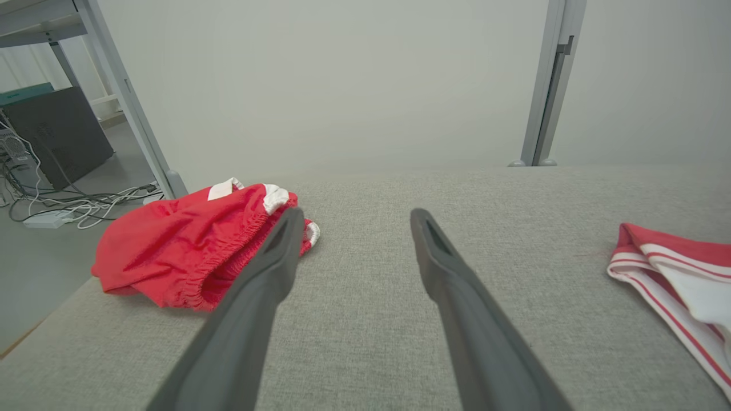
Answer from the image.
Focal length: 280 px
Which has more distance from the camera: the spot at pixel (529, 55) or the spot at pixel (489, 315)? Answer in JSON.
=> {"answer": "spot at pixel (529, 55)"}
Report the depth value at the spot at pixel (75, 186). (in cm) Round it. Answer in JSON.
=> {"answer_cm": 144}
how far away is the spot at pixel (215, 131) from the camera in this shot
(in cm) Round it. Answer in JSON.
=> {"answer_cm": 74}
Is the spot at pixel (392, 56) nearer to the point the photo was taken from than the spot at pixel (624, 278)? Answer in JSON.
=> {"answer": false}
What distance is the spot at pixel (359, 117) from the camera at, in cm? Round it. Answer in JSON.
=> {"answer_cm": 66}
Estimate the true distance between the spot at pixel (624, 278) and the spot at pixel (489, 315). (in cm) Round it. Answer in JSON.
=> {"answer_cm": 20}
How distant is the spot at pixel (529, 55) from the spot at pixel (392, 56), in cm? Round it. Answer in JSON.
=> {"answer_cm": 27}
